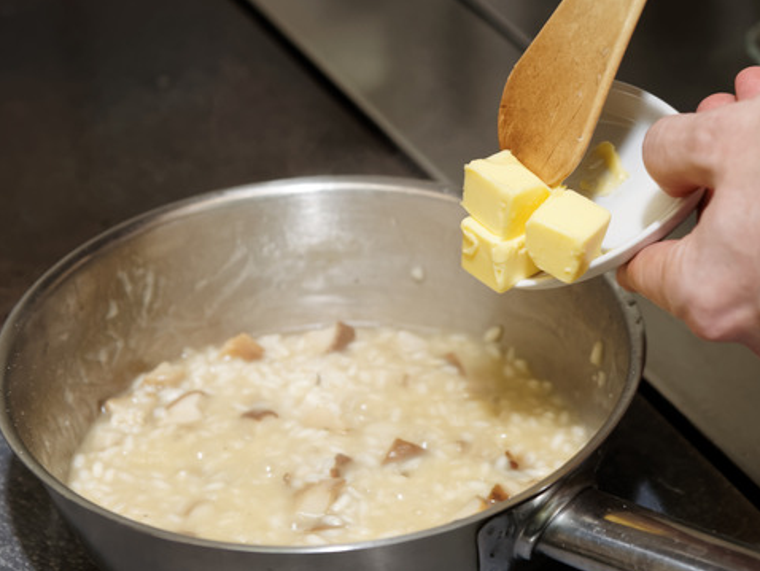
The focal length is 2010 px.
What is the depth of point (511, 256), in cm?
65.9
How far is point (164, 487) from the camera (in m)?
0.738
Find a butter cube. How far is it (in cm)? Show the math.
Pixel: (566, 234)
Endpoints: (549, 274), (582, 196)
Size in the image = sqrt((582 - 549)^2 + (274 - 196)^2) = 85 px
Physical size: about 2.7 cm
Depth = focal length * physical size / size in the image = 2010 * 2.7 / 85 = 63.8 cm
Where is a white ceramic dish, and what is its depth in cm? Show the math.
Pixel: (633, 193)
Endpoints: (609, 271), (647, 93)
Size in the image = sqrt((647 - 609)^2 + (271 - 93)^2) = 182 px
Physical size: about 6.3 cm
Depth = focal length * physical size / size in the image = 2010 * 6.3 / 182 = 69.6 cm
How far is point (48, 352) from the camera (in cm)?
74.5
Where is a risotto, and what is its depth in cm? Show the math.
Pixel: (326, 438)
Endpoints: (73, 457), (574, 419)
Size in the image = sqrt((574 - 73)^2 + (457 - 419)^2) = 502 px
Physical size: about 19.1 cm
Depth = focal length * physical size / size in the image = 2010 * 19.1 / 502 = 76.5 cm
